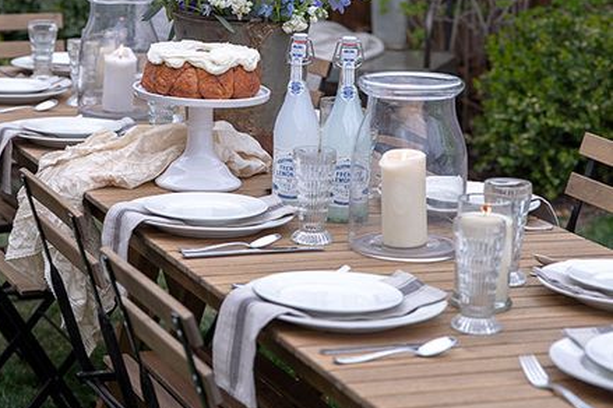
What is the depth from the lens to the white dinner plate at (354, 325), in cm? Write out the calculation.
Edges: (280, 321), (447, 306)
Real span across the line of sight ≈ 28.2 cm
Apparent span = √((447 - 280)² + (321 - 306)²) = 168 px
Focal length ≈ 1500 px
Distance = focal length · real span / apparent span = 1500 · 28.2 / 168 = 251.8 cm
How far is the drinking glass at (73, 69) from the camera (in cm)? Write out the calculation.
Edges: (73, 38), (73, 107)
Real span across the line of sight ≈ 21.2 cm
Apparent span = 107 - 38 = 69 px
Distance = focal length · real span / apparent span = 1500 · 21.2 / 69 = 460.9 cm
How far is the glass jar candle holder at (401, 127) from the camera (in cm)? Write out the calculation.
Edges: (415, 72), (402, 262)
Real span across the line of sight ≈ 39.0 cm
Apparent span = √((415 - 402)² + (262 - 72)²) = 190 px
Distance = focal length · real span / apparent span = 1500 · 39.0 / 190 = 307.9 cm
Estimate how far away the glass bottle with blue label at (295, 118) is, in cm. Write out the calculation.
Edges: (294, 34), (294, 201)
Real span across the line of sight ≈ 37.4 cm
Apparent span = 201 - 34 = 167 px
Distance = focal length · real span / apparent span = 1500 · 37.4 / 167 = 335.9 cm
